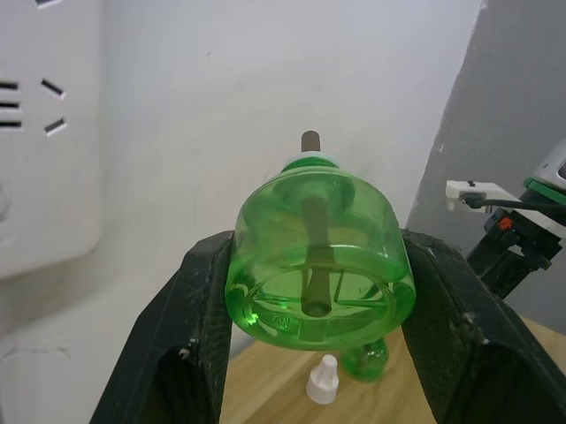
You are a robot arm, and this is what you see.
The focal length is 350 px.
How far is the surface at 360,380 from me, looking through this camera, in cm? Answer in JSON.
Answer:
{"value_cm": 35.7}
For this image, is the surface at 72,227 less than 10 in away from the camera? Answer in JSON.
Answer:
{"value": true}
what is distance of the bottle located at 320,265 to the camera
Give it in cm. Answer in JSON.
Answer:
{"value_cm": 7.2}
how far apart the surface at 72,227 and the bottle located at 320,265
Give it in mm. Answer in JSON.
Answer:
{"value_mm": 142}
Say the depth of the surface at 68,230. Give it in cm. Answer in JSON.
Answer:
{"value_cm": 16.3}
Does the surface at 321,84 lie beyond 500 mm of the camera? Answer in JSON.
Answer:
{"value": false}
